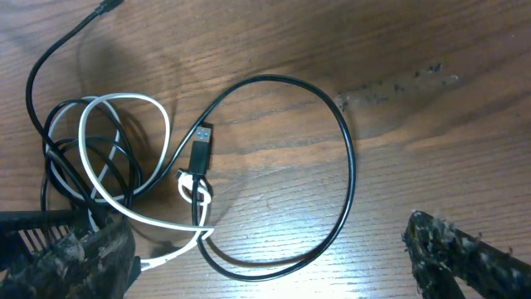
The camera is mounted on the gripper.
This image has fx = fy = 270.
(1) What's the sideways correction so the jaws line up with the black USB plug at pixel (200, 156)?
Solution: left 53 millimetres
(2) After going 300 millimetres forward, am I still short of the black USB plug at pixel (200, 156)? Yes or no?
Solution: no
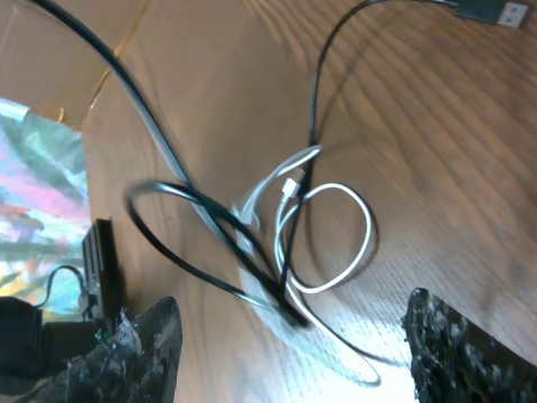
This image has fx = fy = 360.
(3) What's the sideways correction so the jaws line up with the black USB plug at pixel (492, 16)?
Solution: right 135 millimetres
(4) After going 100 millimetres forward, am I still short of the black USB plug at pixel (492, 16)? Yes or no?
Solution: yes
